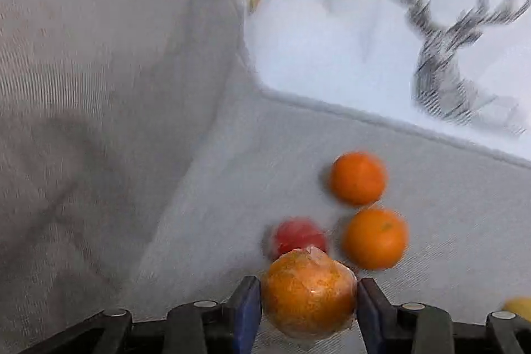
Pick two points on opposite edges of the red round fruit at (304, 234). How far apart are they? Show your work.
Real span: about 3.1 cm
Endpoints: (270, 240), (324, 232)
Apparent span = sqrt((324 - 270)^2 + (240 - 232)^2) = 55 px
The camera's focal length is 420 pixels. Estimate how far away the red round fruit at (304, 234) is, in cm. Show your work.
Depth = focal length * real span / apparent span = 420 * 3.1 / 55 = 23.7 cm
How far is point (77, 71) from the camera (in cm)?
13.9
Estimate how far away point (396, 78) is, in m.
0.38
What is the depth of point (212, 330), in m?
0.10
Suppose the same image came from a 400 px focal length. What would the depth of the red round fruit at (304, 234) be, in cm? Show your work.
Depth = focal length * real span / apparent span = 400 * 3.1 / 55 = 22.5 cm
